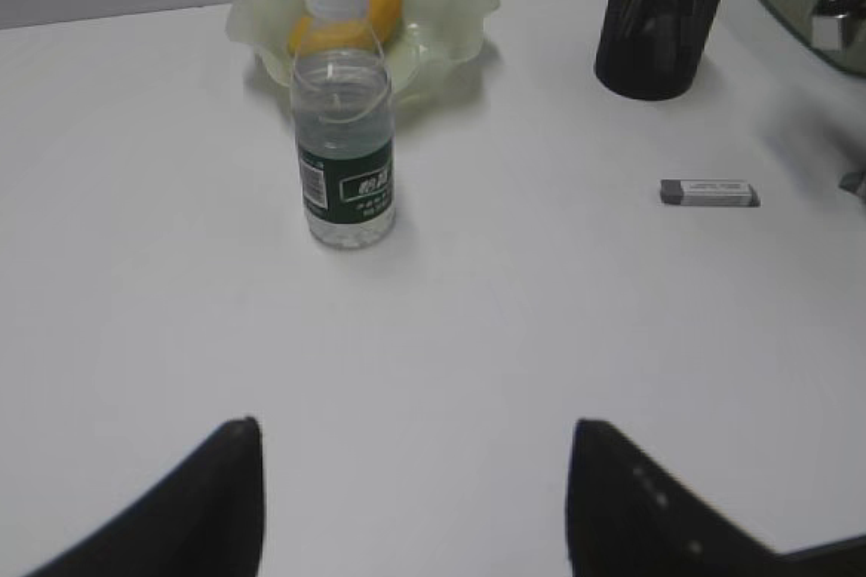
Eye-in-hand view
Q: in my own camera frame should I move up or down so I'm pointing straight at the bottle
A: Up.
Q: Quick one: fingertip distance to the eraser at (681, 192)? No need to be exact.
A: 17 in.
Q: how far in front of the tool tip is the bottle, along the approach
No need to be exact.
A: 12 in.
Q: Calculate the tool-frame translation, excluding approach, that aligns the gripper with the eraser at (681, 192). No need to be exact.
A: Right 7 in, then down 2 in.
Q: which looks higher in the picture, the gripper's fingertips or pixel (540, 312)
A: Pixel (540, 312).
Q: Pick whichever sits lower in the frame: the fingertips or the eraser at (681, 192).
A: The fingertips.
